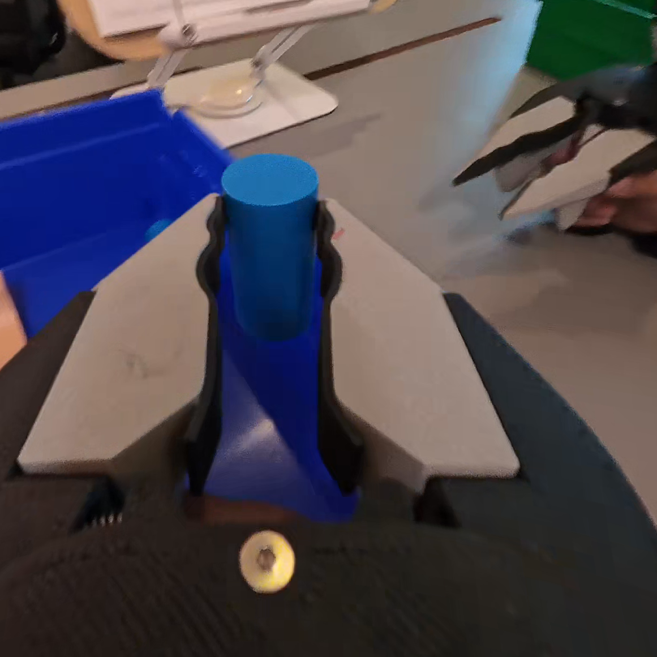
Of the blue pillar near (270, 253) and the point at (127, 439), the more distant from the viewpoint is the blue pillar near (270, 253).
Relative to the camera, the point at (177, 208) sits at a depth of 326 millimetres.
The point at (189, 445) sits 73 millimetres from the camera.
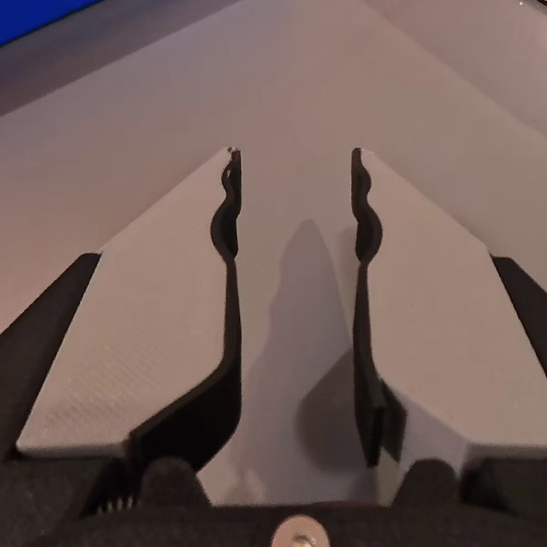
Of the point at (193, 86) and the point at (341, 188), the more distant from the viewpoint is the point at (193, 86).
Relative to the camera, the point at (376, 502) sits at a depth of 154 millimetres.
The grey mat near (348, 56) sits 225 millimetres from the camera.
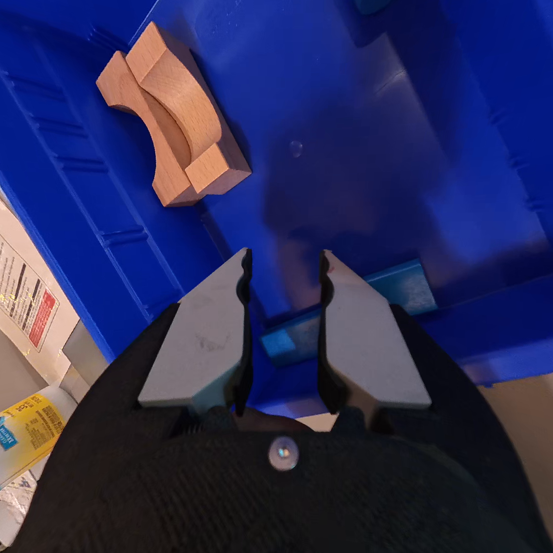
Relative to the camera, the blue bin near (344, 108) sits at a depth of 146 millimetres.
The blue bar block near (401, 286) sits 148 millimetres from the camera.
